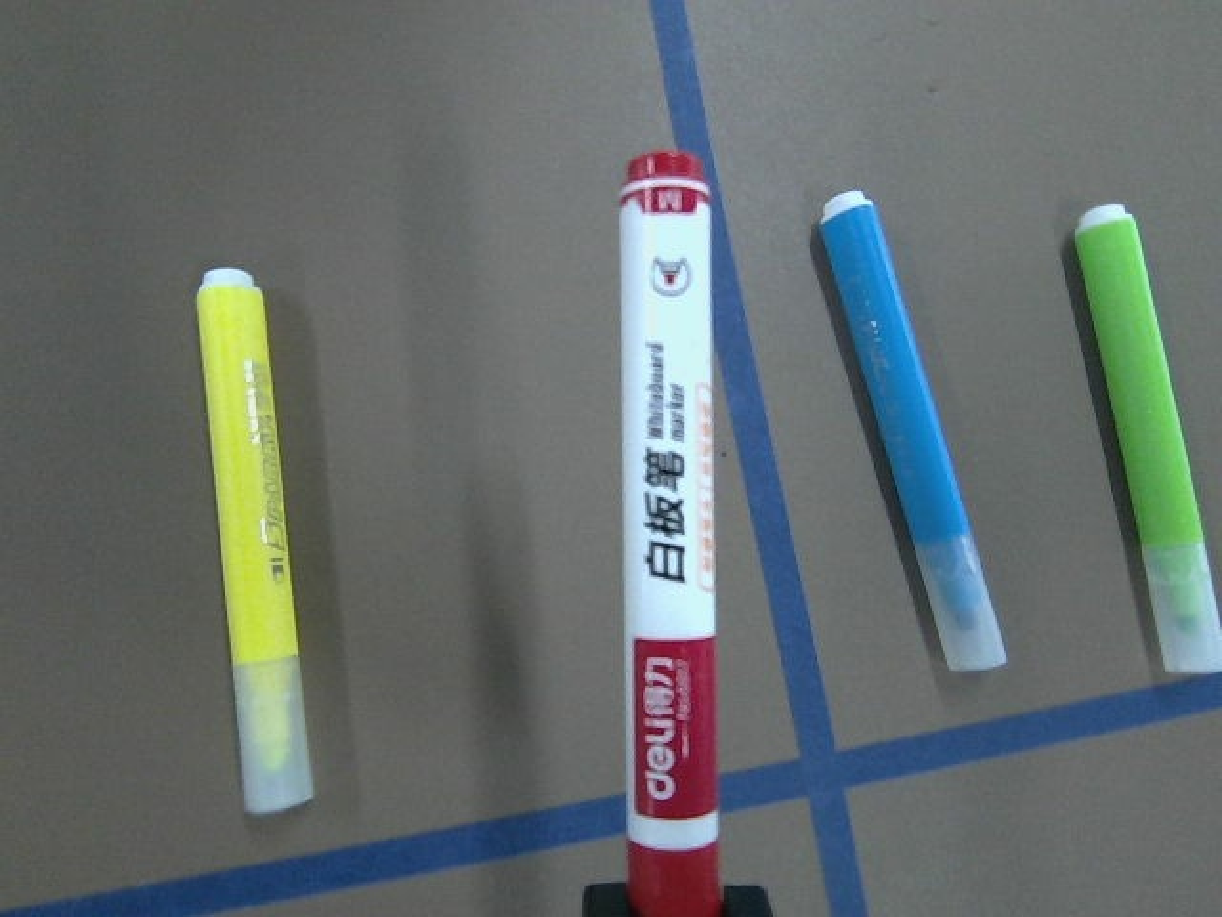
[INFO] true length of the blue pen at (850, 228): 13.1 centimeters
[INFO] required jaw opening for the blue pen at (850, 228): 1.5 centimeters
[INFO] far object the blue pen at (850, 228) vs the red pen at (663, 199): the blue pen
